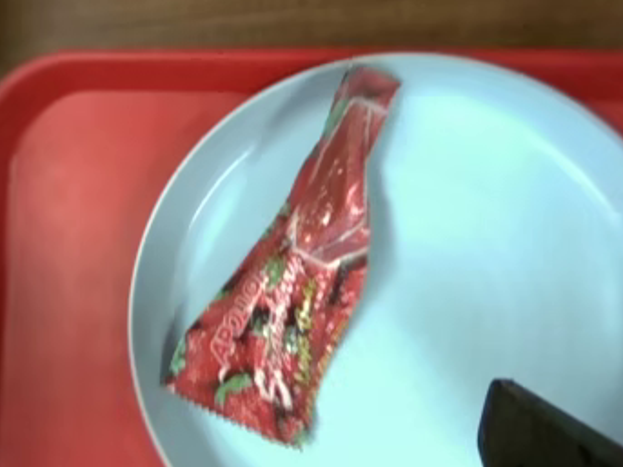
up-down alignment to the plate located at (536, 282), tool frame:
1.6 inches down.
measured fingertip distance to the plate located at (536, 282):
5.8 inches.
